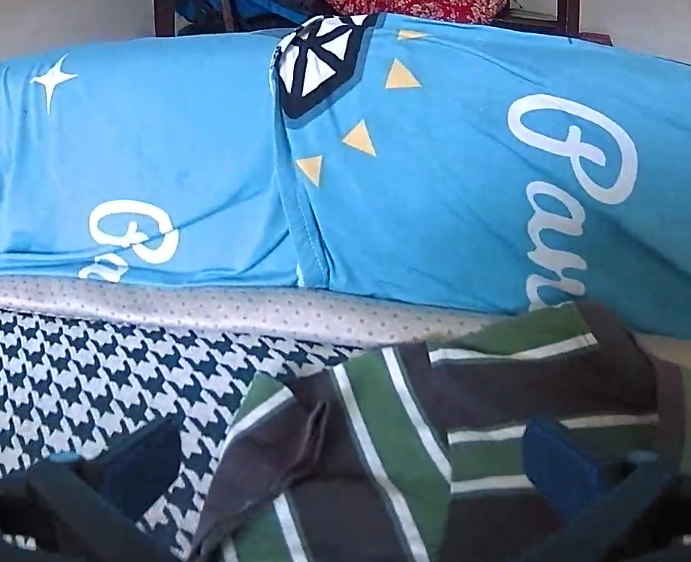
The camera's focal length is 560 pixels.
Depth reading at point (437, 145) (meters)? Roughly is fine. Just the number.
0.32
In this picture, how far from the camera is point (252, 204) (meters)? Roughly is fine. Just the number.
0.36
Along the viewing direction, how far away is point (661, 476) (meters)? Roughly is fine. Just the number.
0.08
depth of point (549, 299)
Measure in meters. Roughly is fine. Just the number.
0.34
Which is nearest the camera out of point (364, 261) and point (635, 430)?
point (635, 430)
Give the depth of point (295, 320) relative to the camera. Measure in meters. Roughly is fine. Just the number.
0.34
